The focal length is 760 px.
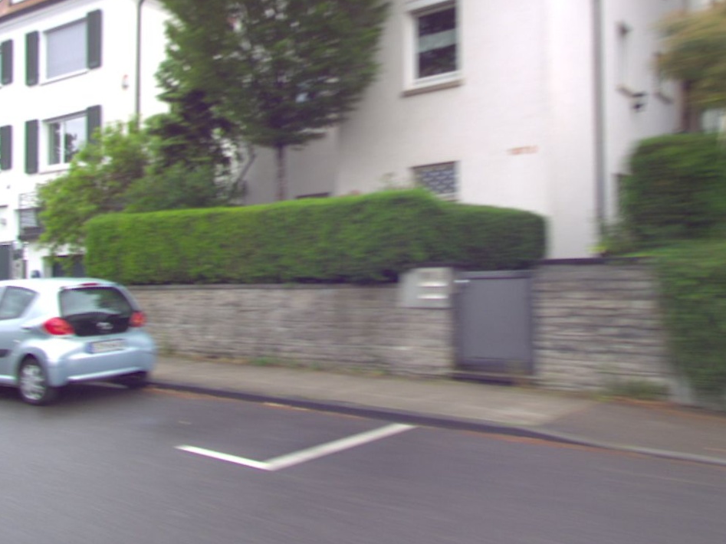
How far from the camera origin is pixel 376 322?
10.2 m

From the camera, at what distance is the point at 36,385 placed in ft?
28.3

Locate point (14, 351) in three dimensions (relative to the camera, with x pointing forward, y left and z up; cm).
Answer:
(877, 404, -89)

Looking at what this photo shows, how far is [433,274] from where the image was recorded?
9.55 meters

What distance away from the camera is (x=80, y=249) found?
15751 mm

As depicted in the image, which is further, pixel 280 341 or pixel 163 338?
pixel 163 338

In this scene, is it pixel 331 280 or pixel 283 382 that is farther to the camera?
pixel 331 280

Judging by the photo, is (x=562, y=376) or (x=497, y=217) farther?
(x=497, y=217)

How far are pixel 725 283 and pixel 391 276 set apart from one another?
420cm

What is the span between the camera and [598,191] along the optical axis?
1385cm

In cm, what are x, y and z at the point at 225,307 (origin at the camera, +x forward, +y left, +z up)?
(1203, 218, -55)

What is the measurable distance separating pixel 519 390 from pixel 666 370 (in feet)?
5.37

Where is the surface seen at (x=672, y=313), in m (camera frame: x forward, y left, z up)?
(7.85, -3.13, -0.41)

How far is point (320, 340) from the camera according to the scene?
1076cm

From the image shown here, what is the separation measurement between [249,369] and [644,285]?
570 cm

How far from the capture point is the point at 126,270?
13.4 metres

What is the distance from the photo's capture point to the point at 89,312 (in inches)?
406

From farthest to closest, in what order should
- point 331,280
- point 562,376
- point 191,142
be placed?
point 191,142 > point 331,280 > point 562,376

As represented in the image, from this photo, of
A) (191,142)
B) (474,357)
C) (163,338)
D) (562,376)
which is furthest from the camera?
(191,142)

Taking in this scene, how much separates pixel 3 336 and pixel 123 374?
1451 mm

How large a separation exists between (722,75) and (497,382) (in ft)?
13.1

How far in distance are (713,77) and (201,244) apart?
7.65 metres

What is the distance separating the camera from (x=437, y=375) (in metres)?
9.55
